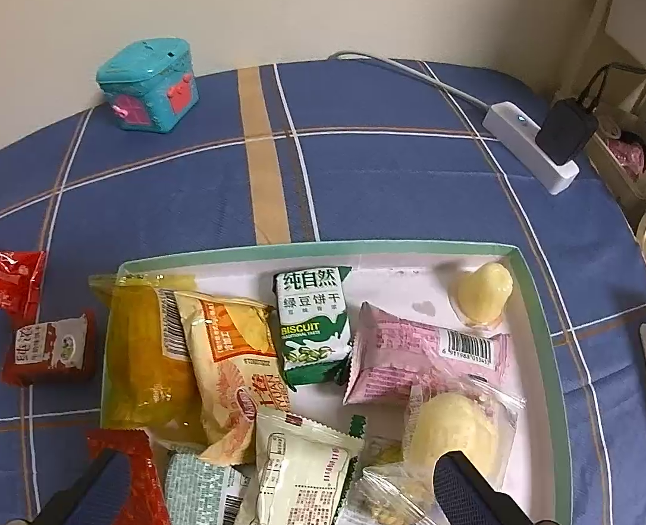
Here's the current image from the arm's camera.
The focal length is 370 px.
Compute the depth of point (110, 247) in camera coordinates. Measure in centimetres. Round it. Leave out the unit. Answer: 27
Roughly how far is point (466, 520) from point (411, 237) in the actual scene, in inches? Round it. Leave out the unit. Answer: 9
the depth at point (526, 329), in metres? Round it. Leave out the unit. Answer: 0.24
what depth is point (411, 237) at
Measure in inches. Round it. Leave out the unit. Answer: 11
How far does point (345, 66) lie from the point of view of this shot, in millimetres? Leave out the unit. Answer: 420
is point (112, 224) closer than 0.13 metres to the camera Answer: no
